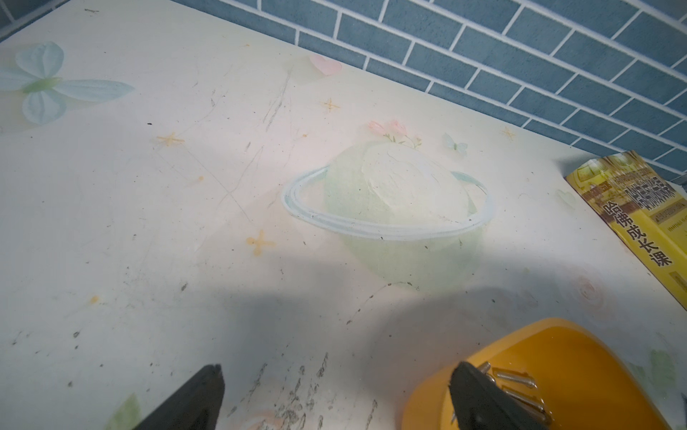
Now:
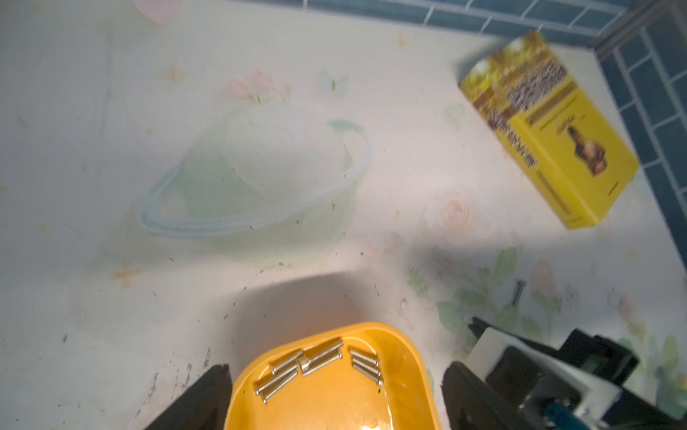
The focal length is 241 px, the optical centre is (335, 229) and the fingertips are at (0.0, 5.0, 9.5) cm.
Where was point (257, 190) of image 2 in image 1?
[389, 207]
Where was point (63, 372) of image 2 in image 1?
[169, 324]
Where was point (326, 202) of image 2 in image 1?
[453, 238]
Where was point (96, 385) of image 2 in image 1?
[197, 354]
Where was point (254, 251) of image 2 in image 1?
[383, 261]
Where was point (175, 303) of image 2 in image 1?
[300, 287]
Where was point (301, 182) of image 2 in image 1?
[429, 212]
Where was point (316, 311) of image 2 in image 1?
[447, 351]
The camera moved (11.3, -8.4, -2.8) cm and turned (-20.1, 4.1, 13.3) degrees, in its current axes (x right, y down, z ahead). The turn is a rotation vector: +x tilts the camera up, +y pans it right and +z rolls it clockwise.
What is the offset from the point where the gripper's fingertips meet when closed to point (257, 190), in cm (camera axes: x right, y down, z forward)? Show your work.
Same point in image 1: (389, 207)
Lens distortion: small
Without the rotation = (389, 207) rotated by (20.1, -4.1, -13.3) degrees = (358, 105)
Shift in x = 358 − 257 = 101 px
Pixels from centre = 358 − 335 = 23 px
Depth = (focal length × move right − pixels from centre × move ahead) / shift = (241 × 11.3 − 23 × (-2.8)) / 101 = (2723.3 − (-64.4)) / 101 = 2787.7 / 101 = 27.6 cm
Right of the camera ≈ -8.9 cm
Down from the camera ≈ -4.2 cm
From the fingertips = (right, down, depth) − fingertips = (-8.9, -4.2, 27.6) − (0.0, 5.0, 9.5) = (-8.9, -9.2, 18.1) cm
Between the fingers? no
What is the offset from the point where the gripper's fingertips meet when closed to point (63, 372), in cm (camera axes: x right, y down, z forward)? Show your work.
Same point in image 1: (169, 324)
Lens distortion: small
Without the rotation = (169, 324) rotated by (20.1, -4.1, -13.3) degrees = (176, 273)
Shift in x = 176 − 63 = 113 px
Pixels from centre = 176 − 335 = -159 px
Depth = (focal length × move right − pixels from centre × move ahead) / shift = (241 × 11.3 − (-159) × (-2.8)) / 113 = (2723.3 − 445.2) / 113 = 2278.1 / 113 = 20.2 cm
Right of the camera ≈ -23.0 cm
Down from the camera ≈ 11.2 cm
From the fingertips = (right, down, depth) − fingertips = (-23.0, 11.2, 20.2) − (0.0, 5.0, 9.5) = (-23.0, 6.2, 10.7) cm
Between the fingers? no
